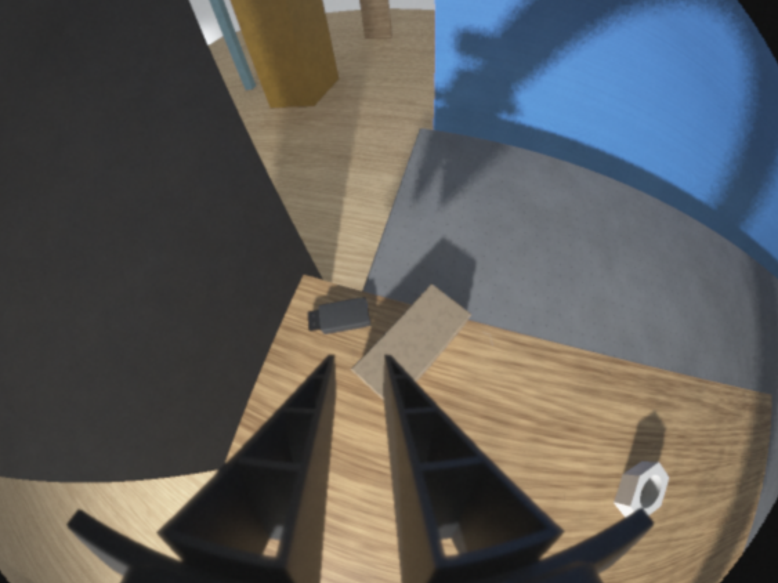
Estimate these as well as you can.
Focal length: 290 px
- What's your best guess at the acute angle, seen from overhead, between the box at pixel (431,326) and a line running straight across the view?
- 48°
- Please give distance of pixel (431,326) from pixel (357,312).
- 2.0 in
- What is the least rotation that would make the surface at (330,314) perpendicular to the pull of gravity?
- 0°
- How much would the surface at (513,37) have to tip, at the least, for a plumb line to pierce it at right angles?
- 90°
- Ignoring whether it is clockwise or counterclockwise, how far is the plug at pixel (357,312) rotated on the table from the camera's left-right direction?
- 11°
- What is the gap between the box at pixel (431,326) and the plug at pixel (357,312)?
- 0.6 in
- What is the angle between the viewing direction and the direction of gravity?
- 24°
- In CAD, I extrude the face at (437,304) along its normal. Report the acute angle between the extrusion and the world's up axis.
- 0°
